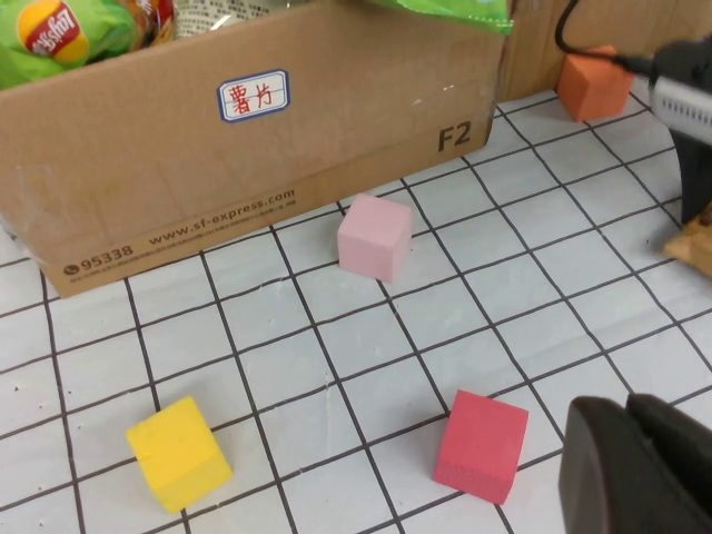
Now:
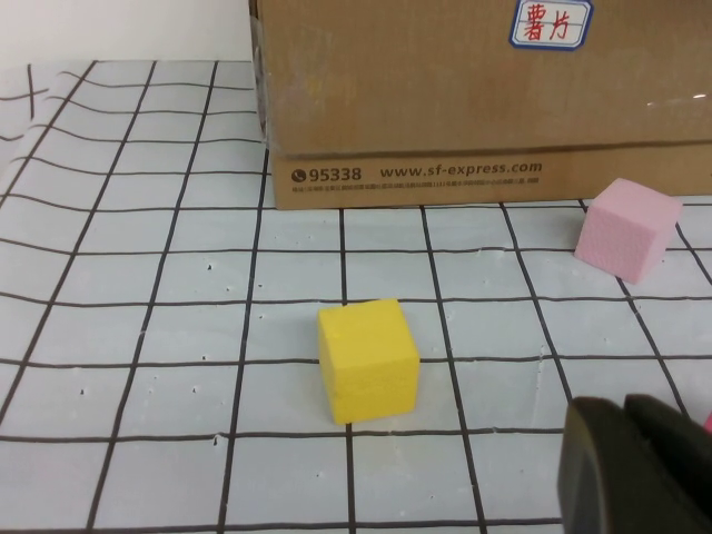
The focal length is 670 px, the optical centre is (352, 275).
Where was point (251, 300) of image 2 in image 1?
[66, 412]
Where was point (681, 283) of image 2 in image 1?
[427, 269]
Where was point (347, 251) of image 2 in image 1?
[142, 326]
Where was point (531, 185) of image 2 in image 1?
[290, 206]
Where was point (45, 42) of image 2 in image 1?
out of view
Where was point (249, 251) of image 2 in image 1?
[49, 358]
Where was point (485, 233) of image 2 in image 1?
[262, 264]
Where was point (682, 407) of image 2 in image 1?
[439, 395]
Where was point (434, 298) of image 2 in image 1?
[231, 353]
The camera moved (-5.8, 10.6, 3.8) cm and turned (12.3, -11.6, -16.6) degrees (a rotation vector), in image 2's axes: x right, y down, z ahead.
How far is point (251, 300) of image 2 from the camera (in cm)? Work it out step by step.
Same point in image 1: (66, 412)
Lens distortion: small
With the camera's turn undone = (66, 412) rotated by (-12.3, 11.6, 16.6) degrees = (157, 484)
Parallax in y = 484 − 300 = 184 px
Pixels from centre = 484 − 275 = 209 px
Depth = (focal length × move down − pixels from centre × move ahead) ÷ parallax = (670 × 10.6 − 209 × 3.8) ÷ 184 = (7102 − 794.2) ÷ 184 = 6307.8 ÷ 184 = 34.3 cm
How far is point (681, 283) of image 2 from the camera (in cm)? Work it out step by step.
Same point in image 1: (427, 269)
Lens distortion: small
With the camera's turn undone = (427, 269) rotated by (-12.3, 11.6, 16.6) degrees = (549, 460)
Parallax in y = 460 − 283 = 177 px
Pixels from centre = 460 − 275 = 185 px
Depth = (focal length × move down − pixels from centre × move ahead) ÷ parallax = (670 × 10.6 − 185 × 3.8) ÷ 177 = (7102 − 703) ÷ 177 = 6399 ÷ 177 = 36.2 cm
